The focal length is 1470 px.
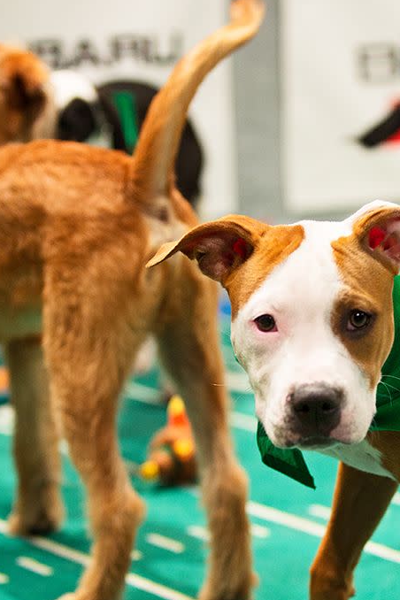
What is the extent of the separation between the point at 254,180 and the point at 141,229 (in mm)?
3949

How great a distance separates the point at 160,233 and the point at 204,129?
12.4 feet

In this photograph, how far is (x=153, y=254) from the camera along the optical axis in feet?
11.9

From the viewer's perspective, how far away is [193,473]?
5.00 meters

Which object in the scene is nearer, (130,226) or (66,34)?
(130,226)

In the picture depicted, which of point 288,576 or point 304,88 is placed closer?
point 288,576

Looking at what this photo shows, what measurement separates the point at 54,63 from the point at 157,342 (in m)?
3.70

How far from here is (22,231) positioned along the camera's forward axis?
3823 millimetres

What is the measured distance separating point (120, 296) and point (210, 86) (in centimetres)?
389

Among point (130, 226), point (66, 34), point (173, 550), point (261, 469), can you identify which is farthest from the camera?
point (66, 34)

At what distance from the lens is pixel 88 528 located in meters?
4.16

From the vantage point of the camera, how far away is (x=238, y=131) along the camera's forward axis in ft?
24.6

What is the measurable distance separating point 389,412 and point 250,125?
5037 mm

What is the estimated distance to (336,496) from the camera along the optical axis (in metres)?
3.07

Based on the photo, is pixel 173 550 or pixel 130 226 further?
pixel 173 550

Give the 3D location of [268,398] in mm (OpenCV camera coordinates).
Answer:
(115, 166, 2461)

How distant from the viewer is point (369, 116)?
7661 mm

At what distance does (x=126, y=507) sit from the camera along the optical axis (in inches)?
146

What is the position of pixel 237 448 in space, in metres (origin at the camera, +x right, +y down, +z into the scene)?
(0.14, 0.54, 5.35)

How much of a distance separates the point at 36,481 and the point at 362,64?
3.85m

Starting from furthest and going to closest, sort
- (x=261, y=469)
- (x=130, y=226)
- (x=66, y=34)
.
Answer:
(x=66, y=34)
(x=261, y=469)
(x=130, y=226)

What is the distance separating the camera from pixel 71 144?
3.97m

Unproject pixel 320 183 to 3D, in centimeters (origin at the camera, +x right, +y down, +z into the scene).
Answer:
(63, -60, 761)
